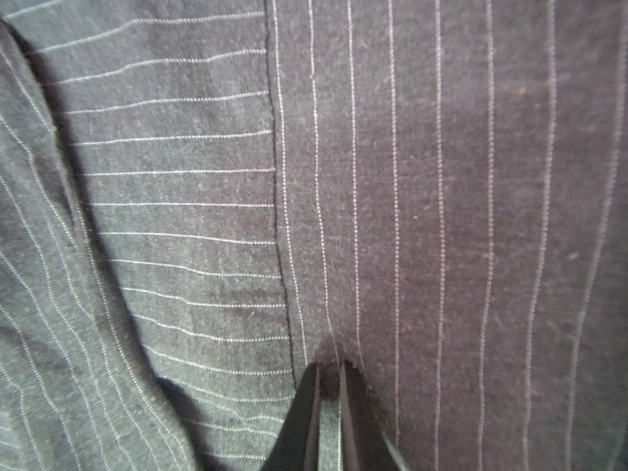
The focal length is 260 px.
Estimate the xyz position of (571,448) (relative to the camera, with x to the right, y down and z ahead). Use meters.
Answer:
(0.081, 0.063, 0.079)

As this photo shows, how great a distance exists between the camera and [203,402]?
0.12m

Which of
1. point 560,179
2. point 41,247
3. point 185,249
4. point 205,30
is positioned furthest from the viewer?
point 41,247

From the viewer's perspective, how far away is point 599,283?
67mm

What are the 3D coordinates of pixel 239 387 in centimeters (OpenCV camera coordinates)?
(-3.1, 6.0, 11.4)

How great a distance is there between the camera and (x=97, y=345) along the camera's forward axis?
0.13 meters

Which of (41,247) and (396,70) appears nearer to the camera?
(396,70)

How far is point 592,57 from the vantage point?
0.06m

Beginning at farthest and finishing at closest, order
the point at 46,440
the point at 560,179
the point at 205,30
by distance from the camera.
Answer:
the point at 46,440 > the point at 205,30 > the point at 560,179

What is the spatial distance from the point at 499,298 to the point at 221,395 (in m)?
0.11

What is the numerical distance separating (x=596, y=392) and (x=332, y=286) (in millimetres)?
84

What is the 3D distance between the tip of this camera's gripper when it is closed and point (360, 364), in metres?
0.01

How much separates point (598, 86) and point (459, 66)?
3.3cm

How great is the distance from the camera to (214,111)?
91 mm

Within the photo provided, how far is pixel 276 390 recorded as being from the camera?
11.1 cm

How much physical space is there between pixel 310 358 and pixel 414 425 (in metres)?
0.04

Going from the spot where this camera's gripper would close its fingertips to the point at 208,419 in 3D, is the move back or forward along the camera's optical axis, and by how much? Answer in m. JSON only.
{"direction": "forward", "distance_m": 0.028}

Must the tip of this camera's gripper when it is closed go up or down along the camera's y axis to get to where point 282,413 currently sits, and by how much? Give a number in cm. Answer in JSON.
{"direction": "down", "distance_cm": 2.1}

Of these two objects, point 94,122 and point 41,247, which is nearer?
point 94,122

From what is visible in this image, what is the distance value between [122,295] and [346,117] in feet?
0.39

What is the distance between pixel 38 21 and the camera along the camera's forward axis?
0.340 feet

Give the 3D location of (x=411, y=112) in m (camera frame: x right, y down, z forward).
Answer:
(0.029, -0.034, 0.075)

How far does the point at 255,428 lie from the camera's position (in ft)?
0.39

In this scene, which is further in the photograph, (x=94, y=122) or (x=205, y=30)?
(x=94, y=122)

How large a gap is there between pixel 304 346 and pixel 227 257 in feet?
0.14

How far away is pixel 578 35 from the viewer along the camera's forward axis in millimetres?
60

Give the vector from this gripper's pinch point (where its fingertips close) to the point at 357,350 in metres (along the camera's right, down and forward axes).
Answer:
(0.012, -0.008, 0.003)
